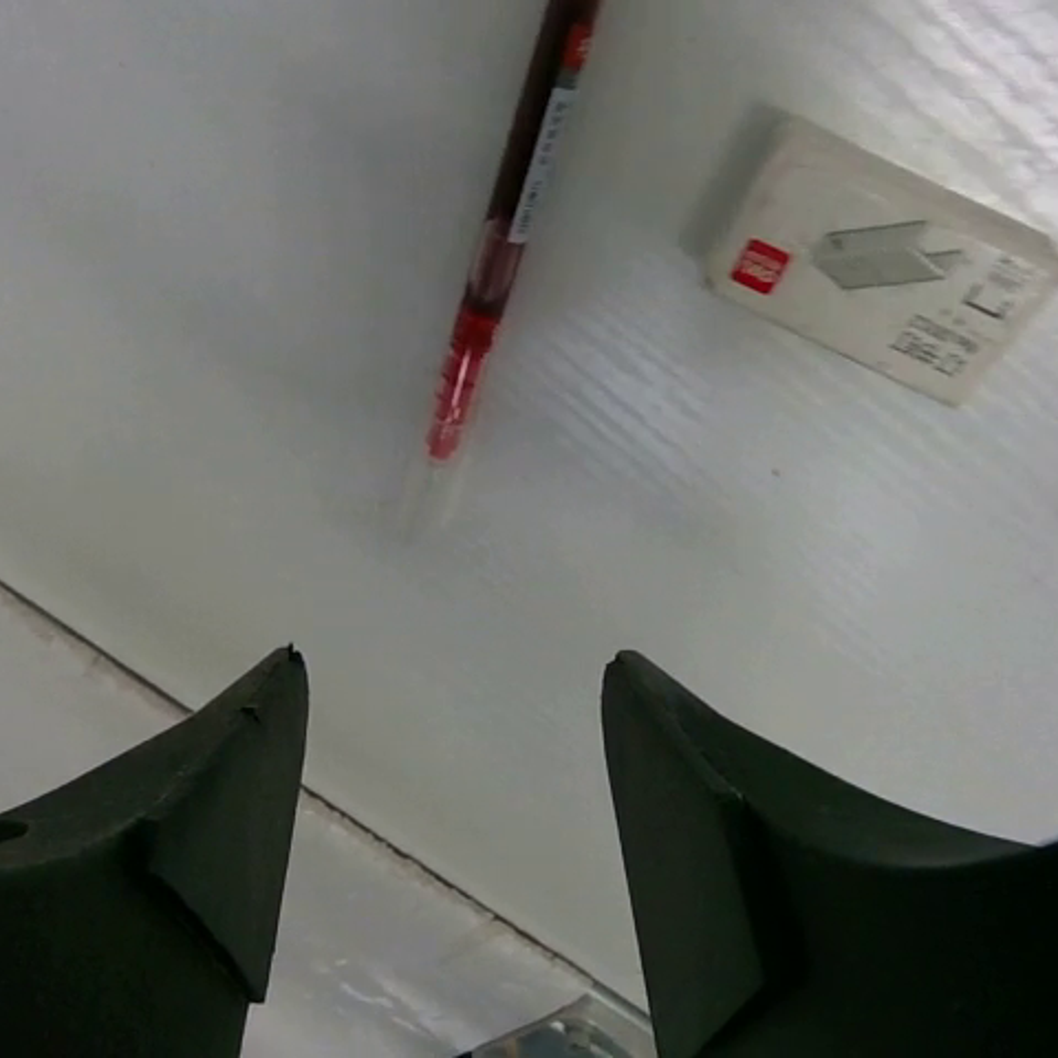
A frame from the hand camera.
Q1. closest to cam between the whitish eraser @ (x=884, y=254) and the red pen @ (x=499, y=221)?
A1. The whitish eraser.

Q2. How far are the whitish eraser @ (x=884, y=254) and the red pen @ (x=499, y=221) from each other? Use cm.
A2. Approximately 7.2 cm.

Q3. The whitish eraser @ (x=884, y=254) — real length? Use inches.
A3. Approximately 2.1 in.

